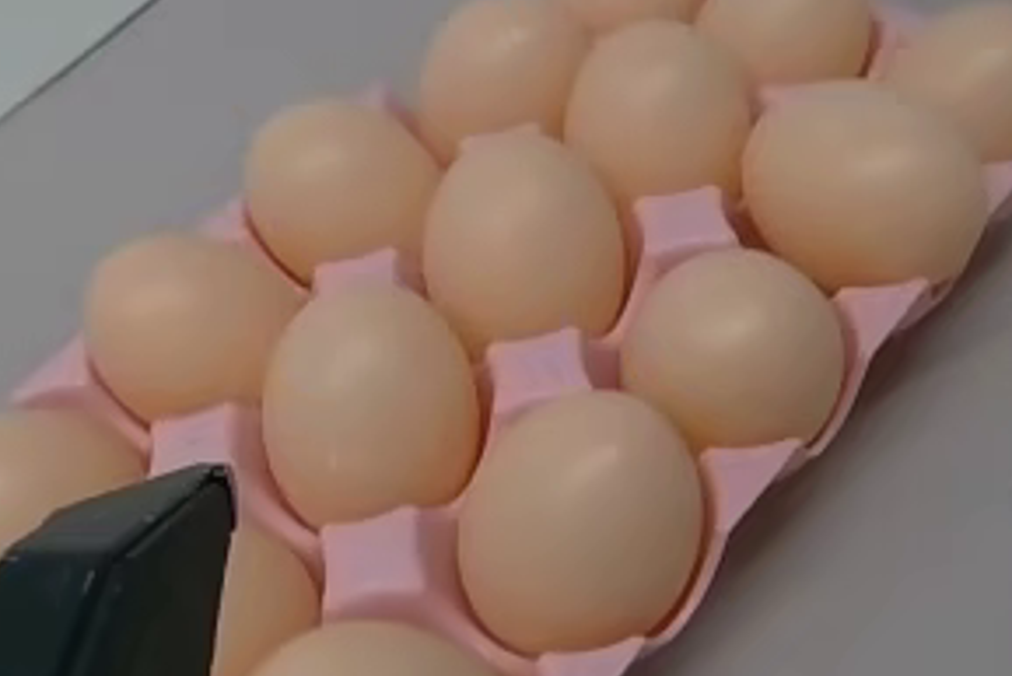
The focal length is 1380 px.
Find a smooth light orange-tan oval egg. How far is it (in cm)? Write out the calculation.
Position in the image: (523, 257)
Edge pixels: (505, 133), (535, 334)
Size in the image = √((535 - 505)² + (334 - 133)²) = 203 px
True size ≈ 4.1 cm
Depth = focal length × true size / size in the image = 1380 × 4.1 / 203 = 27.9 cm
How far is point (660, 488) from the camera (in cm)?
22.0
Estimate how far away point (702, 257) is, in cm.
24.6
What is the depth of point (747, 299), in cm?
23.4
